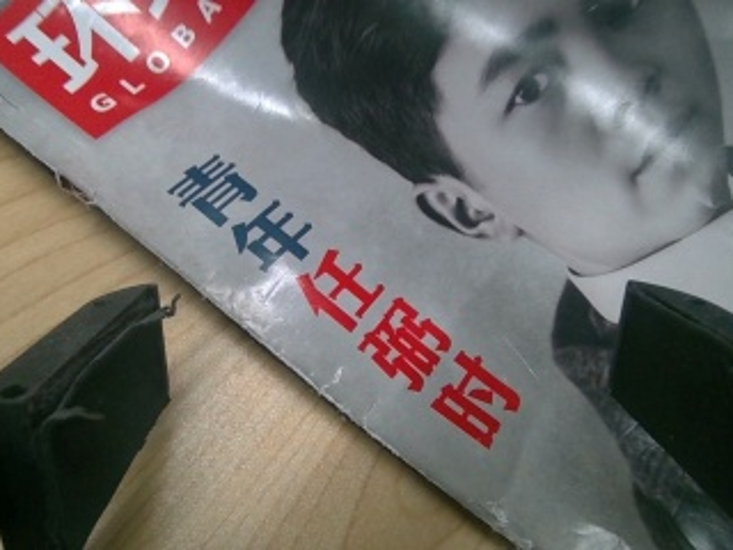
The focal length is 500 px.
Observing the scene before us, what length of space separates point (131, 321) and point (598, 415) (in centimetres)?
10.0

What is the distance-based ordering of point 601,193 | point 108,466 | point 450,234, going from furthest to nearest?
point 601,193 → point 450,234 → point 108,466

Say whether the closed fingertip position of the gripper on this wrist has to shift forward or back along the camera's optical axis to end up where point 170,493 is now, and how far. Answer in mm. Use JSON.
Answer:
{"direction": "back", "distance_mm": 23}

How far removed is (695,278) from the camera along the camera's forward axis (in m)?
0.137

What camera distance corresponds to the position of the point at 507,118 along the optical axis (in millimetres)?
160

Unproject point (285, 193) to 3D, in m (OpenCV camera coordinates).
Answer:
(-0.021, -0.021, 0.127)

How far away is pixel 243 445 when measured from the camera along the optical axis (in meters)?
0.098

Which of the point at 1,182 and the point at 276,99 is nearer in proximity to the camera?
the point at 1,182

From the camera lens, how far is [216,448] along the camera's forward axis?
9.7 centimetres

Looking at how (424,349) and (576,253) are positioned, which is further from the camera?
(576,253)

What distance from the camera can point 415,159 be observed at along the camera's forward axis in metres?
0.145

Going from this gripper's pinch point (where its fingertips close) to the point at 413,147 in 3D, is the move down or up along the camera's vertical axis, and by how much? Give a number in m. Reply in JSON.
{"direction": "up", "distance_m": 0.044}

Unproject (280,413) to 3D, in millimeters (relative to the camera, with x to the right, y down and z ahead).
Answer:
(-18, 29, 103)

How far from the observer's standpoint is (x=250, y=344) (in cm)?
11.0

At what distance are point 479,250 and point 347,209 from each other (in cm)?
3.6

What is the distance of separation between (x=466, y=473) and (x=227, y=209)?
0.264ft

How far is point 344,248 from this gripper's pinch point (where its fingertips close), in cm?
1.8

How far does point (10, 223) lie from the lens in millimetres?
111

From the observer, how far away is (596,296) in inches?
5.21

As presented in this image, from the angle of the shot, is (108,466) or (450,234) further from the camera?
(450,234)

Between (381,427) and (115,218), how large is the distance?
0.257 feet

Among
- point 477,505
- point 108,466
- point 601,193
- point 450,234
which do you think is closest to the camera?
point 108,466

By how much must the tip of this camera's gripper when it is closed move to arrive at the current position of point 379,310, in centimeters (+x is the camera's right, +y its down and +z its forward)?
(0.0, 0.2, 0.3)

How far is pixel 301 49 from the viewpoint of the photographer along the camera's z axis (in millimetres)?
155

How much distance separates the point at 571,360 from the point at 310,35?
12.3 centimetres

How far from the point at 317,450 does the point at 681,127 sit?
155 millimetres

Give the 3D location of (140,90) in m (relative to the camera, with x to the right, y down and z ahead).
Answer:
(-0.064, -0.052, 0.135)
